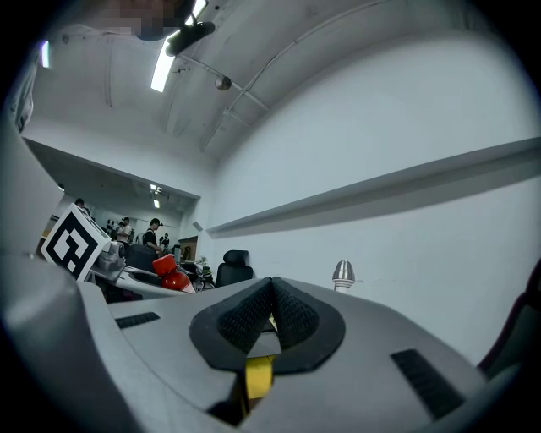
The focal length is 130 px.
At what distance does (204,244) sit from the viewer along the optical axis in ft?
7.21

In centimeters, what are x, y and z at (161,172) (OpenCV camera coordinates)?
(-206.3, -79.6, 190.0)

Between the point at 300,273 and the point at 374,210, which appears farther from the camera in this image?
the point at 300,273

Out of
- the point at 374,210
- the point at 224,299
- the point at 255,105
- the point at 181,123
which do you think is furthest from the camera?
the point at 181,123

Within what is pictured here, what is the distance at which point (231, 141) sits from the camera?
2.25m

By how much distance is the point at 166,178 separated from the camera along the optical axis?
6.399ft

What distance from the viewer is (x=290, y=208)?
0.98 metres

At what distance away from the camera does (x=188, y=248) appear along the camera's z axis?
3915mm

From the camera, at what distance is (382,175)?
1.605 ft

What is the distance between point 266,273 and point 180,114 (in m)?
2.99

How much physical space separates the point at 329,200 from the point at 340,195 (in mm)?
81

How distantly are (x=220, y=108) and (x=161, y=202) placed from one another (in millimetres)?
5516

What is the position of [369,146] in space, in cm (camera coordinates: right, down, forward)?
(53.8, -37.7, 55.2)

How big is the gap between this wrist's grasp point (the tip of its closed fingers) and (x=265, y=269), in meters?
1.10

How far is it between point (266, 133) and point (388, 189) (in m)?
1.40

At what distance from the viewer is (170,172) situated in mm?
2014

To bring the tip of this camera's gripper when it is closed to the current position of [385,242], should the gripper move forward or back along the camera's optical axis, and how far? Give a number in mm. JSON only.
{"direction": "forward", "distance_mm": 431}

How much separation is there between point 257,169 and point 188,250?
409.3 cm

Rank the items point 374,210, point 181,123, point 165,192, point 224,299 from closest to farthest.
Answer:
point 224,299
point 374,210
point 181,123
point 165,192

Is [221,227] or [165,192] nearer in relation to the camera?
[221,227]

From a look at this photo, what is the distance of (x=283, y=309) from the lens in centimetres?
7.7

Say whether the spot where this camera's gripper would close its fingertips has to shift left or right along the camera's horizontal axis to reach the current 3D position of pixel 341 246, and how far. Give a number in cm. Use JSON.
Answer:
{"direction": "right", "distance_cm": 43.0}

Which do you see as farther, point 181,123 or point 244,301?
point 181,123

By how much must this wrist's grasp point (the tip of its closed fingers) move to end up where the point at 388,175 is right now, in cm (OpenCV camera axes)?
(57.3, -24.7, 37.3)

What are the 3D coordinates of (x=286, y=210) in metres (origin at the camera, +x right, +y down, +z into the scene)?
(0.121, -0.042, 1.021)

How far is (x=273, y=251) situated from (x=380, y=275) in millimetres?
809

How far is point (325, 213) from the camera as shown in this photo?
32.99 inches
